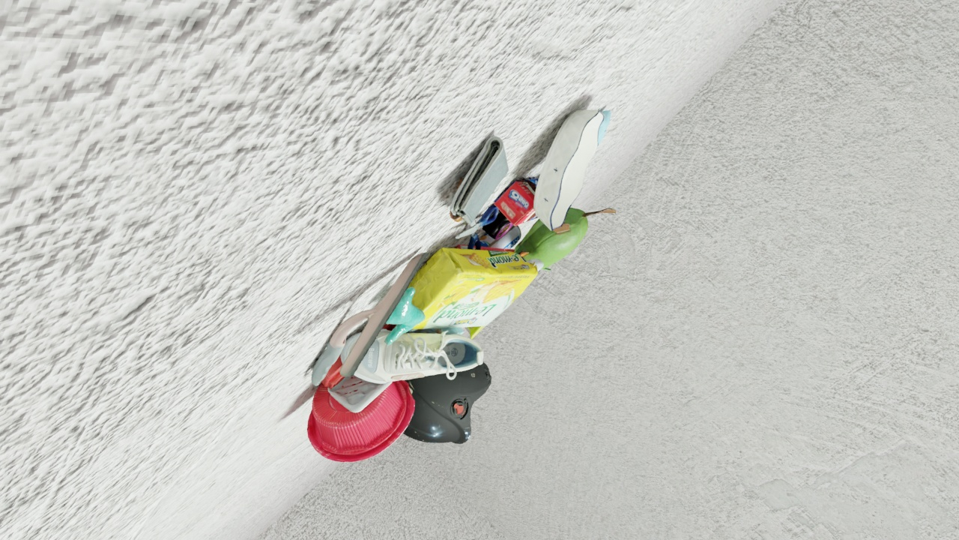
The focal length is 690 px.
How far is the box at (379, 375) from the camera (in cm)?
115.7
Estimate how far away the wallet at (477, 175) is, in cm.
85.7
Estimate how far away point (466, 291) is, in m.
1.108
